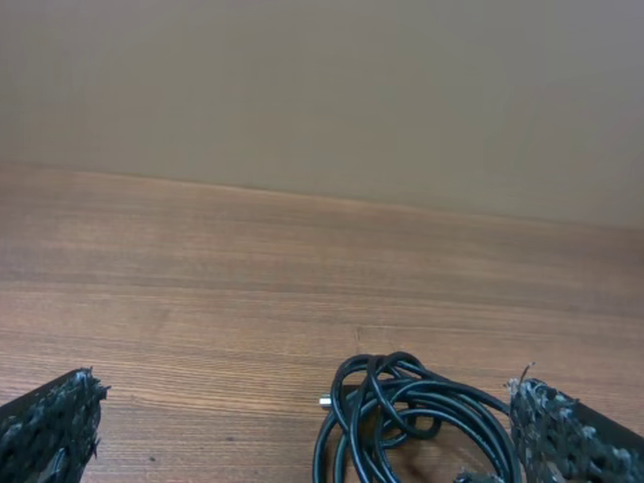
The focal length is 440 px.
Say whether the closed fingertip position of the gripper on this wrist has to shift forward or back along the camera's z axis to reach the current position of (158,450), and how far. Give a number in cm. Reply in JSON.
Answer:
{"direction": "forward", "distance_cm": 16.5}

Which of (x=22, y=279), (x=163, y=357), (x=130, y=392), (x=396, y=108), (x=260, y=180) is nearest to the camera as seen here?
(x=130, y=392)

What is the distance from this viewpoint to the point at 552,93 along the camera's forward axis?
576 millimetres

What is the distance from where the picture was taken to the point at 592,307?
0.470 metres

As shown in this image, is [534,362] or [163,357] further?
[534,362]

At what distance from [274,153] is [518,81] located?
335 mm

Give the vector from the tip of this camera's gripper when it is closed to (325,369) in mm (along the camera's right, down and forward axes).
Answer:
(5, 66, 243)

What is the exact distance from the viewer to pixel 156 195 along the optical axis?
22.05 inches

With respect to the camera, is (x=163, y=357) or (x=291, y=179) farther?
(x=291, y=179)

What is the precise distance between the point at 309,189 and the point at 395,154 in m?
0.131

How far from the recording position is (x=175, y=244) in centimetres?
46.3

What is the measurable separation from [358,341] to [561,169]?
44.8 cm

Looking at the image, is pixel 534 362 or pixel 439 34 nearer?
pixel 534 362

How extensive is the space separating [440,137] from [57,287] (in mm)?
493

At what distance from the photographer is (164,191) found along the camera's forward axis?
22.64 inches

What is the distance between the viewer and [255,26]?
524mm

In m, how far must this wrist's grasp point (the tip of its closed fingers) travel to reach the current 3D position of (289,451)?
0.205

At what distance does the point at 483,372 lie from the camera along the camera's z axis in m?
0.361

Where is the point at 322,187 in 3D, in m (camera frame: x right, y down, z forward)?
(0.000, -0.079, 0.633)

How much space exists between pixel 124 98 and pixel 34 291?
299mm

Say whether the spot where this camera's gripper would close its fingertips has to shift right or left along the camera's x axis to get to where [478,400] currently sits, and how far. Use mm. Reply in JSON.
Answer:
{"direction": "right", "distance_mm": 104}

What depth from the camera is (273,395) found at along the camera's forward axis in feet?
1.014

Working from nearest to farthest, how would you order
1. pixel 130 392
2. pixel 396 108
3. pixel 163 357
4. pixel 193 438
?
1. pixel 193 438
2. pixel 130 392
3. pixel 163 357
4. pixel 396 108

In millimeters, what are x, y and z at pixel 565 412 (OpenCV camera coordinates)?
(44, 31, 79)

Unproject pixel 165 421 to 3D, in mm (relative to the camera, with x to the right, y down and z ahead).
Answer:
(-102, 117, 278)

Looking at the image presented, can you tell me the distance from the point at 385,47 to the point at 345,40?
5.1cm

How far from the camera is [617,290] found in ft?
1.682
